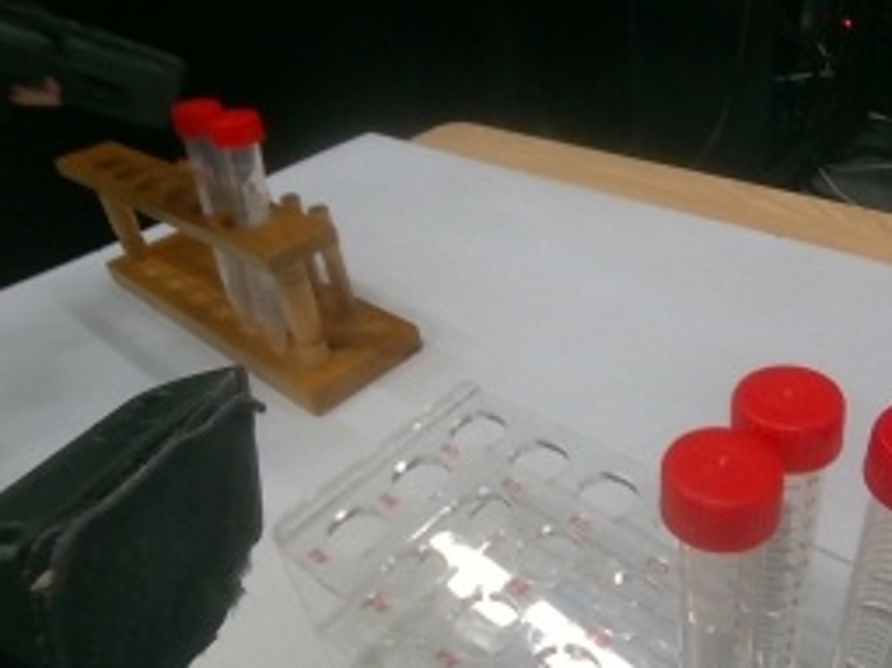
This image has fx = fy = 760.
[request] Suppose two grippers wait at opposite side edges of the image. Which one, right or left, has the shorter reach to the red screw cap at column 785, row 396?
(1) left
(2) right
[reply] 2
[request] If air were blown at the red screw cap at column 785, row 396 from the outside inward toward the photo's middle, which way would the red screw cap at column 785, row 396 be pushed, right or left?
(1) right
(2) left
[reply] 2
